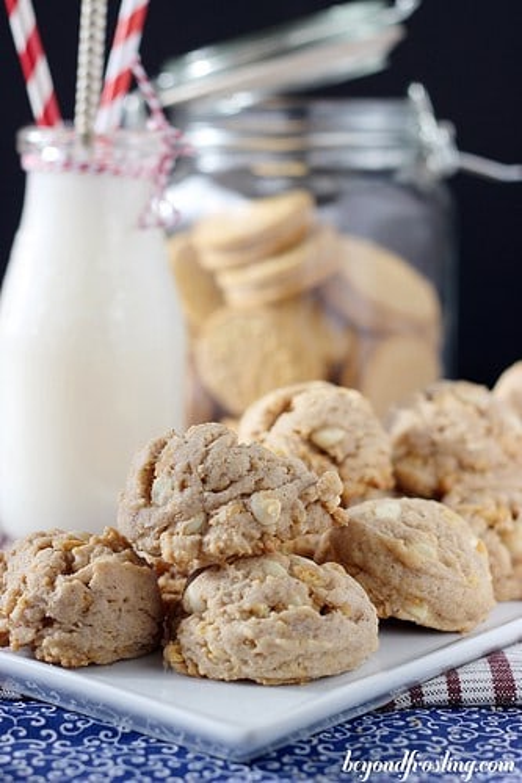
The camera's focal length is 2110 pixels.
Along its longest axis, how long is the cookie with white chocolate chip at column 220, row 500 (centimeters)? Answer: Approximately 5.7 centimetres
Using depth, how far is the glass jar at column 317, row 249 from the cookie with white chocolate chip at column 220, row 500 (centimeters)? Answer: Approximately 21.5 centimetres
How wide is the glass jar at column 317, row 249, for grasping purposes (centimeters)? Answer: Approximately 10.1 centimetres
Which one is closer to the lens, the cookie with white chocolate chip at column 220, row 500 or the glass jar at column 317, row 249, in this image? Answer: The cookie with white chocolate chip
